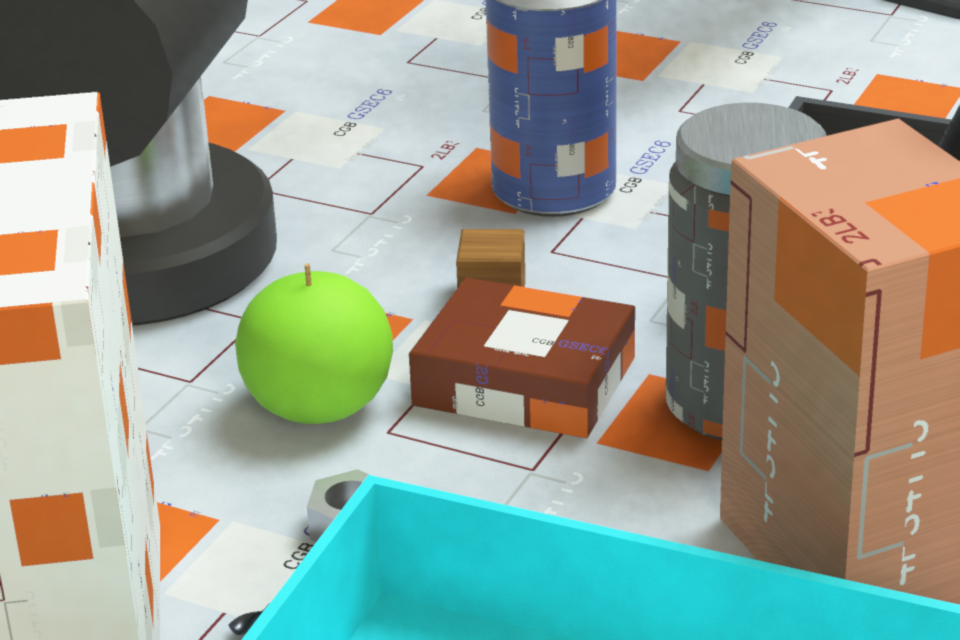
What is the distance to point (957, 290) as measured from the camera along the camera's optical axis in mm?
740

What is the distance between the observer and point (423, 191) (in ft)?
3.717

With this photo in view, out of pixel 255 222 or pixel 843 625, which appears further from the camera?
pixel 255 222

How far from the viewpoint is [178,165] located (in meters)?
1.024

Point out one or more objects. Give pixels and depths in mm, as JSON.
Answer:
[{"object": "box", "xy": [523, 357], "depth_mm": 935}]

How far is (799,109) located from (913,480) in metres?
0.387

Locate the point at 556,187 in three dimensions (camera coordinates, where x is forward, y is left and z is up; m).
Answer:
(1.091, -0.039, 0.068)

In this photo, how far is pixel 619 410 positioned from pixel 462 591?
0.159m

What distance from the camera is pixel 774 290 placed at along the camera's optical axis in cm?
78.4

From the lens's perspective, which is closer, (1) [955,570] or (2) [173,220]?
(1) [955,570]

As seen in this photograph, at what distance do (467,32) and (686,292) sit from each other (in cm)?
45.5

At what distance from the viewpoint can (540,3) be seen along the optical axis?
1.040 m

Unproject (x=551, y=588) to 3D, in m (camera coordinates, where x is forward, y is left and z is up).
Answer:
(0.804, -0.027, -0.102)

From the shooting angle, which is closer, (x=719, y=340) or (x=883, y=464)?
(x=883, y=464)

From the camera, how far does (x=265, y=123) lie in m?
1.209

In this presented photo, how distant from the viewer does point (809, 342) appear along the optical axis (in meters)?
0.769

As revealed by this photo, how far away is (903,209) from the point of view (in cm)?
75.3

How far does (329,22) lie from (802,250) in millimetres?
629
